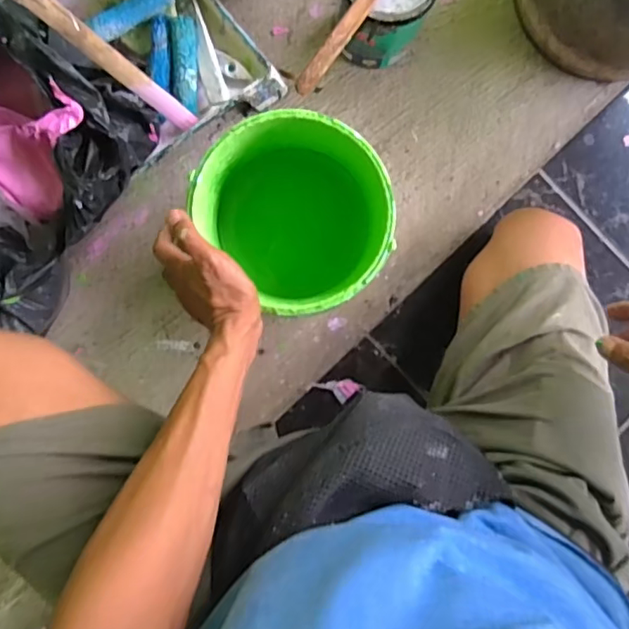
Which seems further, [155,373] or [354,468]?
[155,373]

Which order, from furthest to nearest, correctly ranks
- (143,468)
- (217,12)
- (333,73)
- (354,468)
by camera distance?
1. (333,73)
2. (217,12)
3. (354,468)
4. (143,468)

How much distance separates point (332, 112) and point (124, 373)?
41.2 cm

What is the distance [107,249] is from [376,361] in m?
0.359

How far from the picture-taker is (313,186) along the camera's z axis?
0.651 m

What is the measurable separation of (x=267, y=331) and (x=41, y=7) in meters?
0.423

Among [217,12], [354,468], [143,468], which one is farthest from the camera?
[217,12]

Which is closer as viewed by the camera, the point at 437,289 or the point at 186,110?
the point at 186,110

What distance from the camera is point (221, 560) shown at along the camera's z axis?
42.9cm

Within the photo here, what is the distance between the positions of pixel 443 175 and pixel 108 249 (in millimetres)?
428

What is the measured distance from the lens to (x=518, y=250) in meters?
0.581

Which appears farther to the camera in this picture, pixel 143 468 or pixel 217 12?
pixel 217 12

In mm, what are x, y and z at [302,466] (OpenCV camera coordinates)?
(-9, 105, 422)

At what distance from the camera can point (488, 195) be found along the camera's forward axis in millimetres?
681

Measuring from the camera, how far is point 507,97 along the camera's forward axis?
671 millimetres

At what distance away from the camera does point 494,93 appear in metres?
0.671

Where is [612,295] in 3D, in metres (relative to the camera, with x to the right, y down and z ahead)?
(0.374, -0.031, 0.700)

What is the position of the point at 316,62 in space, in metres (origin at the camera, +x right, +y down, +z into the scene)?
(0.002, -0.256, 0.519)

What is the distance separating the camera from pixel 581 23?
1.818 feet

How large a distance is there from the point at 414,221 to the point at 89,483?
45.2 centimetres

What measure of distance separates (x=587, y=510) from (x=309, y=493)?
0.214 metres

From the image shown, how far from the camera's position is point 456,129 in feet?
2.198

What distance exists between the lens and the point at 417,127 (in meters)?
0.668
